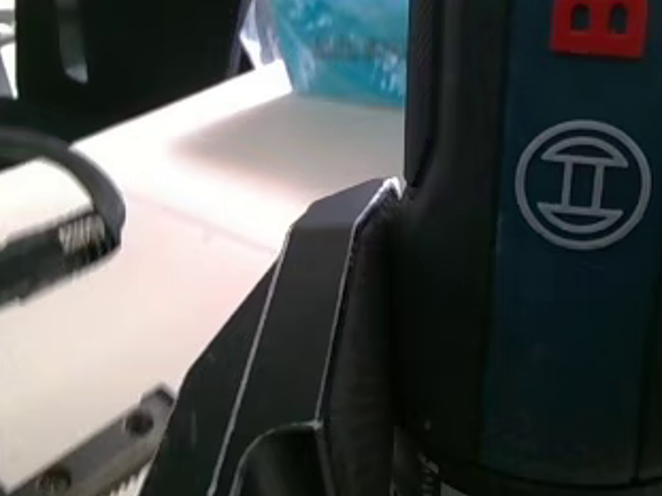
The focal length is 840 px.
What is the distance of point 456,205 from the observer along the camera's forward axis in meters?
0.074

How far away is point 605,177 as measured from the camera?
0.068m

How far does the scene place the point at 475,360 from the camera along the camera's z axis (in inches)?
3.07

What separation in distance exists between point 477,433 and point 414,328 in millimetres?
12

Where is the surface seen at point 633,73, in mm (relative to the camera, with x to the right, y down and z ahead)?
(25, -14, 64)

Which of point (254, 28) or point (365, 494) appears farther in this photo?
point (254, 28)

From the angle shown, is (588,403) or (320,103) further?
(320,103)

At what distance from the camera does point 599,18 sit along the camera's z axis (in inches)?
2.50

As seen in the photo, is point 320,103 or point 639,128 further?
point 320,103

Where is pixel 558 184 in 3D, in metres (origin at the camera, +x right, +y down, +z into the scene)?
(0.019, -0.005, 0.069)

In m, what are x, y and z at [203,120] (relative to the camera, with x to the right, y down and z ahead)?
(-0.105, -0.109, 0.721)

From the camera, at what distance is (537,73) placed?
66mm

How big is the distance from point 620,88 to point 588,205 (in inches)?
0.41

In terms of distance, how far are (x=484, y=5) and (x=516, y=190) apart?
16mm

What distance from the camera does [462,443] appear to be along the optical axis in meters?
0.082

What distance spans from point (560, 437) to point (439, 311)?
16mm

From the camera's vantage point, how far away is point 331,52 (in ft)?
2.250

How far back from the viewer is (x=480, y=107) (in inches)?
2.74

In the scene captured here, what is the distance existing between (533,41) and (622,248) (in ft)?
0.064

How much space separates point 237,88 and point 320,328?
0.727m

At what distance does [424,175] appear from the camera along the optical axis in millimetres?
76
